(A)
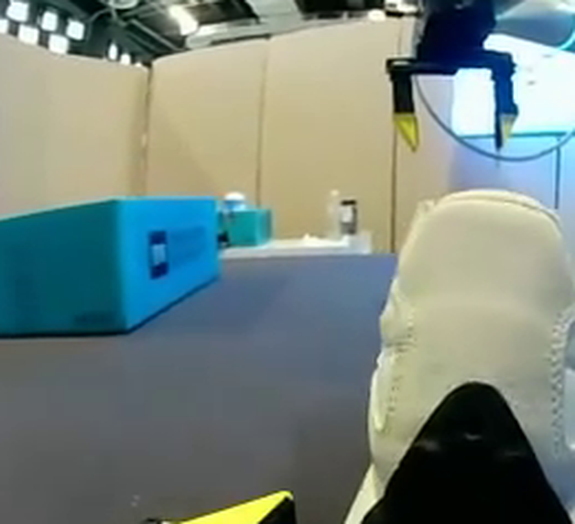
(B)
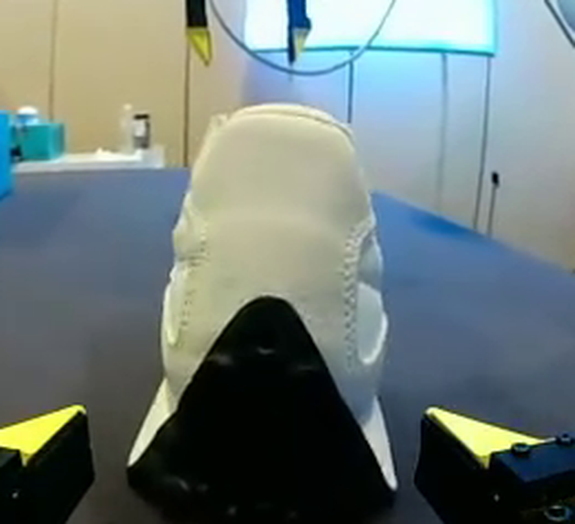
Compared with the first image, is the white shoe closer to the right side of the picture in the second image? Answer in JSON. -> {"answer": "no"}
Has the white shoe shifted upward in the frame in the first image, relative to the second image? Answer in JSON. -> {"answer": "no"}
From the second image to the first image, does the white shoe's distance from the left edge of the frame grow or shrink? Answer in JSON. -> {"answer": "grow"}
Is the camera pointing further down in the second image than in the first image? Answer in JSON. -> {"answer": "yes"}
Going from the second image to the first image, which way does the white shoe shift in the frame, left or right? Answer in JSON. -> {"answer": "right"}
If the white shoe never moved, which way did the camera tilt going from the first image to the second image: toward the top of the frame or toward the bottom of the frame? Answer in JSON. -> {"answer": "toward the bottom of the frame"}
